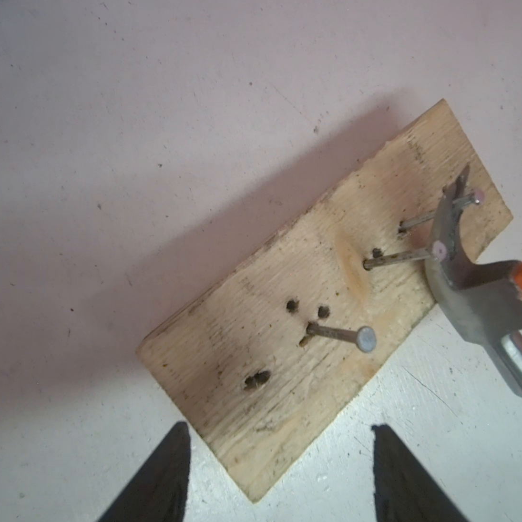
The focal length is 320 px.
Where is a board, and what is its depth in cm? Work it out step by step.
Location: (259, 386)
Edge pixels: (286, 224), (390, 354)
Apparent size = sqrt((390 - 286)^2 + (354 - 224)^2) = 166 px
Physical size: about 7.8 cm
Distance from the camera = focal length * physical size / apparent size = 320 * 7.8 / 166 = 15.0 cm
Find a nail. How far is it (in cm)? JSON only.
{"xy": [363, 338], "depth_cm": 10.8}
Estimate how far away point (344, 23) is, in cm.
20.9
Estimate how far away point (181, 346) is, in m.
0.130
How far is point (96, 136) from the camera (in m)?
0.160
